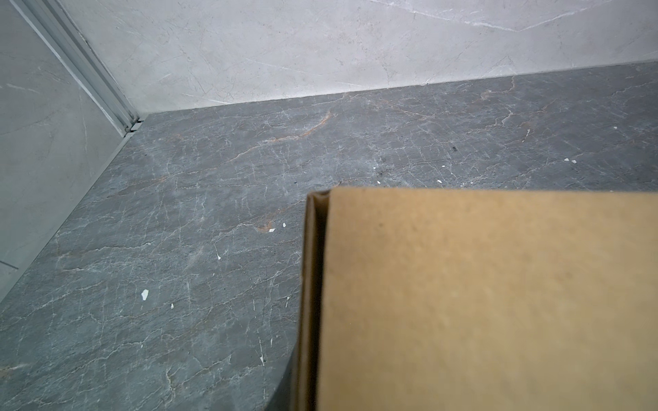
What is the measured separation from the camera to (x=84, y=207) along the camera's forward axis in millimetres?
299

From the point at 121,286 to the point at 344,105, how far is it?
0.370 meters

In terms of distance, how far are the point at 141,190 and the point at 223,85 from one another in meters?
0.229

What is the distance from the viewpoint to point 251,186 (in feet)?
0.972

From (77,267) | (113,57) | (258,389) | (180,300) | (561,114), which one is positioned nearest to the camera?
(258,389)

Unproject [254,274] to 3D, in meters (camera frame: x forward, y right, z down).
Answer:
(0.223, -0.071, 0.071)

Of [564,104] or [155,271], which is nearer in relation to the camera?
[155,271]

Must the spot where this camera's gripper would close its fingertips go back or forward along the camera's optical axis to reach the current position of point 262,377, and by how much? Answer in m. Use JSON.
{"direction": "forward", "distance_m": 0.077}

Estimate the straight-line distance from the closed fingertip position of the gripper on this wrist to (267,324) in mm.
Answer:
123

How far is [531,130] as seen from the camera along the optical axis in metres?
0.321

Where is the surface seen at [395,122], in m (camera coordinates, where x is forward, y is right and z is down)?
(0.356, 0.104, -0.107)

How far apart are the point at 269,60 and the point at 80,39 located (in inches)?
11.57

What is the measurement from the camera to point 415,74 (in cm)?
44.1

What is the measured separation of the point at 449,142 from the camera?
0.318 metres

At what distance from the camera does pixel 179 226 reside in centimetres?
26.6

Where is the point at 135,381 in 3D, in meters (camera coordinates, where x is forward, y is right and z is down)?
(0.177, -0.149, 0.134)

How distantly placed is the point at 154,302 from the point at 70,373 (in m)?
0.067

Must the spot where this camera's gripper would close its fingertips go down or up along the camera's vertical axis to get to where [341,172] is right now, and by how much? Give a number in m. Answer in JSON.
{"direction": "up", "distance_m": 0.080}

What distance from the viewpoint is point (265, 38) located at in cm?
38.5

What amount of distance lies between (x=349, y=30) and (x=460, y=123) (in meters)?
0.231

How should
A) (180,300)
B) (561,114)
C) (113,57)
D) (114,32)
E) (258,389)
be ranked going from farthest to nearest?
(113,57)
(114,32)
(561,114)
(180,300)
(258,389)

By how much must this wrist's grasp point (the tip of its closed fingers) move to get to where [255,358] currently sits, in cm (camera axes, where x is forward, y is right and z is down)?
(8.5, -5.7, 6.9)

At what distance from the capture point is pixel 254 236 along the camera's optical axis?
0.250 m

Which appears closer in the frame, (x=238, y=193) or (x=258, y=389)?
(x=258, y=389)

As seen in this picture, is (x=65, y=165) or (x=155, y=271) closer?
(x=155, y=271)

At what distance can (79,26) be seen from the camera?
1.164 feet

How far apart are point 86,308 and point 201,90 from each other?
1.176 ft
